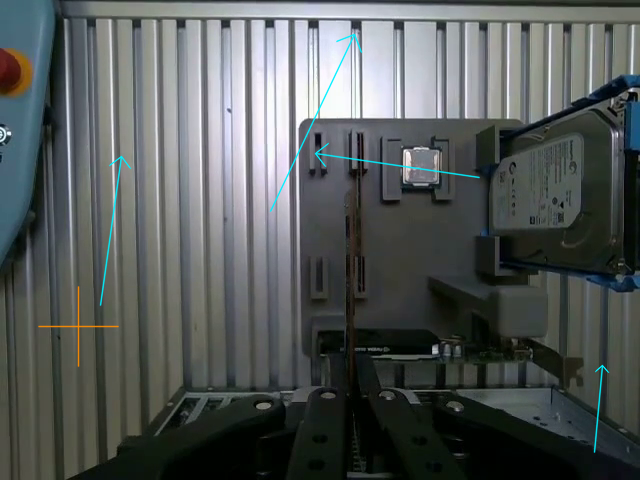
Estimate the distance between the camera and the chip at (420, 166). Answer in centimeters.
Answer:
34 centimetres
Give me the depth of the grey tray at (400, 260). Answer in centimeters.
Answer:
36 centimetres
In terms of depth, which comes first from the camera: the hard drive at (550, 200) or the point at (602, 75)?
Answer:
the hard drive at (550, 200)
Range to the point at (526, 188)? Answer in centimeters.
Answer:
30 centimetres
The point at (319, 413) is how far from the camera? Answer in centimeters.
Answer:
10 centimetres
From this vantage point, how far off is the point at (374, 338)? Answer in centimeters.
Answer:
31 centimetres
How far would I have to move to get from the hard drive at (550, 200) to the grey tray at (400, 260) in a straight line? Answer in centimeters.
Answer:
13 centimetres
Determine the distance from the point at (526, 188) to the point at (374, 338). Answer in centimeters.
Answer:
16 centimetres
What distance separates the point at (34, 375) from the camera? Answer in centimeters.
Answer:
36 centimetres
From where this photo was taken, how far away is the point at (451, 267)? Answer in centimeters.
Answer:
36 centimetres
